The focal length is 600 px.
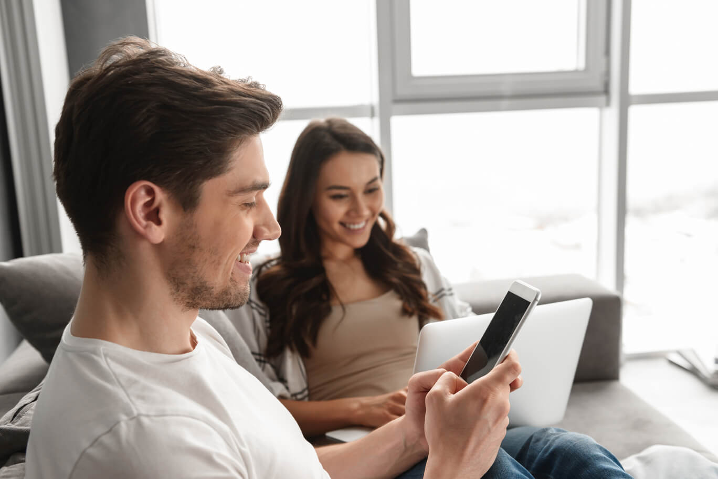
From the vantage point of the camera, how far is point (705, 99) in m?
2.64

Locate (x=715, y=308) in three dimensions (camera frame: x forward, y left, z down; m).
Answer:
(2.90, -1.71, 0.33)

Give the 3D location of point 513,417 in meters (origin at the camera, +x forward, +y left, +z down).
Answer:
(1.27, -0.32, 0.38)

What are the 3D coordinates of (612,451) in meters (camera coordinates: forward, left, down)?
(1.48, -0.62, 0.52)

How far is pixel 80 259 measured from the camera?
147 cm

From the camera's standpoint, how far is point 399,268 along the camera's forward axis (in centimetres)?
176

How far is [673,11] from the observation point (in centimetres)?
258

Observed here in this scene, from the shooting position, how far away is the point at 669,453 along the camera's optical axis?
1.27m

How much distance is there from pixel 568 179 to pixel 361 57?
1075mm

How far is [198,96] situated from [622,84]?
2274 mm

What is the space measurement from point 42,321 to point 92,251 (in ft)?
2.30

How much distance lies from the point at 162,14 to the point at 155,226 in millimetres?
1926

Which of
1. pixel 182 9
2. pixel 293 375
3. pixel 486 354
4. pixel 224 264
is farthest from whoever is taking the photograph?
pixel 182 9

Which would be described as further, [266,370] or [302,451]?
[266,370]

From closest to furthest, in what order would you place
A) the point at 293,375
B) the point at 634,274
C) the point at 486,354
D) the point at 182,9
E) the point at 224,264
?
the point at 224,264
the point at 486,354
the point at 293,375
the point at 182,9
the point at 634,274

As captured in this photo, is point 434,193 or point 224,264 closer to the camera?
point 224,264

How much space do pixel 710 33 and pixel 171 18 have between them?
90.0 inches

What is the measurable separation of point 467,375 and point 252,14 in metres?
1.88

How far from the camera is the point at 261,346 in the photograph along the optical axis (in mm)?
1565

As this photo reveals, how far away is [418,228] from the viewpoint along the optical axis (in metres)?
2.69

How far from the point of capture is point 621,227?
8.71ft

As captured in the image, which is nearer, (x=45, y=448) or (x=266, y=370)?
(x=45, y=448)

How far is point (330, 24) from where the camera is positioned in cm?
244
